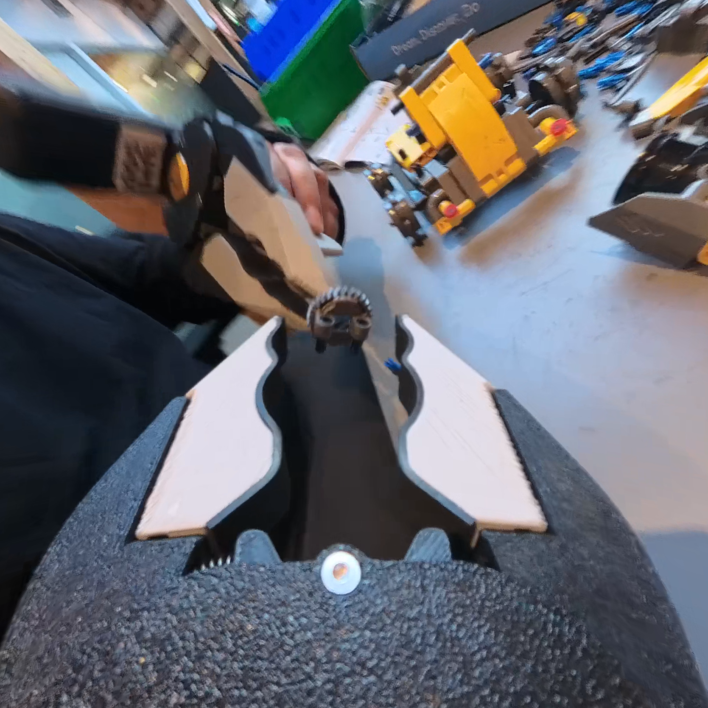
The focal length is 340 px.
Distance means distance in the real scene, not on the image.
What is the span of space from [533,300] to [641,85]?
5.43 inches

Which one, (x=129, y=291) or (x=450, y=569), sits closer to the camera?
(x=450, y=569)

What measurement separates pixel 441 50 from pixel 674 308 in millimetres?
476

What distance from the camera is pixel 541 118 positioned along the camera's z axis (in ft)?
0.638

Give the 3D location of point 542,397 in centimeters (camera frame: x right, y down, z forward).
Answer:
(7.9, 1.8, 14.6)

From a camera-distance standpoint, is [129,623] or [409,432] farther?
[409,432]

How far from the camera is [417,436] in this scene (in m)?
0.081

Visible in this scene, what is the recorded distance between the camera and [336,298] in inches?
5.65

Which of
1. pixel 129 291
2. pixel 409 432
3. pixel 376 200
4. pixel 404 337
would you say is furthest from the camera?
pixel 129 291

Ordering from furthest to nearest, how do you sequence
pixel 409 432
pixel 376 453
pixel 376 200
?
1. pixel 376 200
2. pixel 376 453
3. pixel 409 432

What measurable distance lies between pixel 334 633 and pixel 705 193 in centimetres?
17.0

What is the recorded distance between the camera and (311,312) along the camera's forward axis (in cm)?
14.5

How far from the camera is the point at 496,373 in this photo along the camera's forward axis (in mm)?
164

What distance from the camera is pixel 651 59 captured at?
191mm

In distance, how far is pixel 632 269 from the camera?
0.150 m

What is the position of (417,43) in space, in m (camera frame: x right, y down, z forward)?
(0.081, -0.402, 0.446)

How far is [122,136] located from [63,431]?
211mm

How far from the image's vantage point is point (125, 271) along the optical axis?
1.337 ft

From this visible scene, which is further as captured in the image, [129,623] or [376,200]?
[376,200]

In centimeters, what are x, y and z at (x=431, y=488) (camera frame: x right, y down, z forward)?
(1.5, 2.7, 6.9)

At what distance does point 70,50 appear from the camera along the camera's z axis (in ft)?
11.913

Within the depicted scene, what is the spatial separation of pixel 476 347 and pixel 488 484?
0.118 m

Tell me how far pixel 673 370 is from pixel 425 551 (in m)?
0.123
